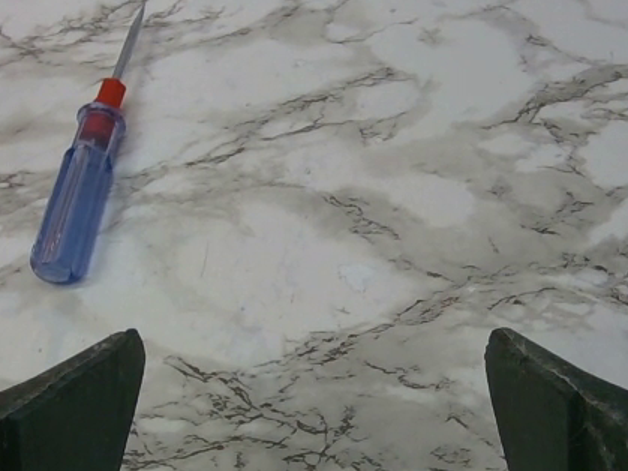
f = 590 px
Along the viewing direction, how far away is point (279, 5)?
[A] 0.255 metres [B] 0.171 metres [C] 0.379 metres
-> [C] 0.379 metres
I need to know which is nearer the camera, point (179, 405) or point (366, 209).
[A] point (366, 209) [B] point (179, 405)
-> [B] point (179, 405)
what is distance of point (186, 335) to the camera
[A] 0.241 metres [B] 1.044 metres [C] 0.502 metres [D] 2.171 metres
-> [A] 0.241 metres
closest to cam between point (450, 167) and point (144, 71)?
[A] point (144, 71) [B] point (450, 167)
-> [B] point (450, 167)
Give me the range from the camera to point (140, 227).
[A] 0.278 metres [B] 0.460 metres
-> [A] 0.278 metres
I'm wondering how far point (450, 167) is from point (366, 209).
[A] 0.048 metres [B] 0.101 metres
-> [A] 0.048 metres
